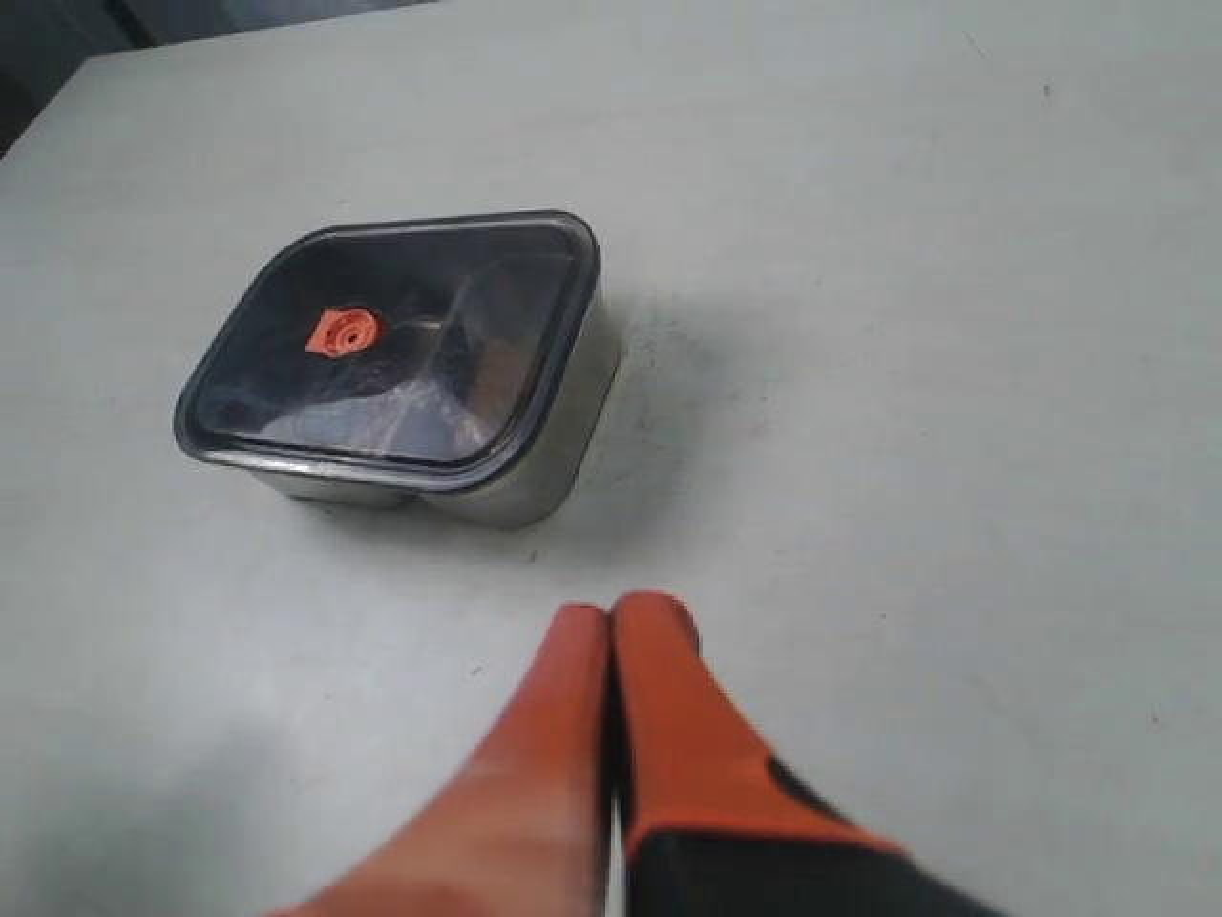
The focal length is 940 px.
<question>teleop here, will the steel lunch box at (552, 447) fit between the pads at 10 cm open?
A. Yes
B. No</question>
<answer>B</answer>
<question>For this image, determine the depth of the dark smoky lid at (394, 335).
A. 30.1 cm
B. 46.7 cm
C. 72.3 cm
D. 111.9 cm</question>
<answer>B</answer>
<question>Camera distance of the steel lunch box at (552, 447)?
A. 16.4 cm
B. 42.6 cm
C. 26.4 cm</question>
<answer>B</answer>
